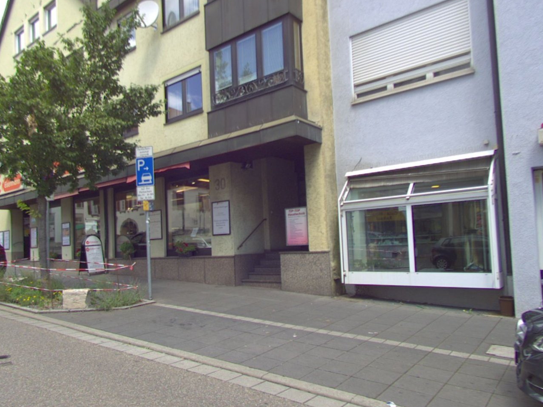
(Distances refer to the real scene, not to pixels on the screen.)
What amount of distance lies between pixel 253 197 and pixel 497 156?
19.0 feet

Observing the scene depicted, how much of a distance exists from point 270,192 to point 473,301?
579 cm

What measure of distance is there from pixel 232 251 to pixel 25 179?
5206 mm

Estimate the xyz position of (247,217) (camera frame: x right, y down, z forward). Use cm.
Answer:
(-66, 37, 1143)

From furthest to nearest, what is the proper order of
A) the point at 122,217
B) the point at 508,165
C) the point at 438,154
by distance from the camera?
the point at 122,217 > the point at 438,154 > the point at 508,165

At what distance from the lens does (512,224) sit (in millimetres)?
7835

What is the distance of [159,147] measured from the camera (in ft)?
41.7

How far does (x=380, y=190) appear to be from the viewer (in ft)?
30.5

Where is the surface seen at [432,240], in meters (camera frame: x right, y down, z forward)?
(4.77, 1.08, 13.42)

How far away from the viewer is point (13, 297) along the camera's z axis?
8.63m

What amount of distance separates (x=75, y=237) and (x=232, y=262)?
26.8 feet

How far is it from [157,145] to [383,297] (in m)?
7.74

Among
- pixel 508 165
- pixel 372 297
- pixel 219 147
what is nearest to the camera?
pixel 508 165

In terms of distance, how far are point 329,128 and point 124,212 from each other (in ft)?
27.0

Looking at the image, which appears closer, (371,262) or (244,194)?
(371,262)

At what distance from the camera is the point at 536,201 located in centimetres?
732

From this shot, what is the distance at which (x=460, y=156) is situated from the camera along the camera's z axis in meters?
8.31

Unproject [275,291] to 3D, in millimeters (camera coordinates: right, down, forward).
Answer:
(88, 2066, 10242)

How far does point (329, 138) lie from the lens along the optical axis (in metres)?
9.70

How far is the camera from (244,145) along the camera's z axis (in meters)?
9.52

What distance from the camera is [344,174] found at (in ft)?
32.0

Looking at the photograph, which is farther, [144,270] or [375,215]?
[144,270]

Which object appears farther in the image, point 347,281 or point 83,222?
point 83,222
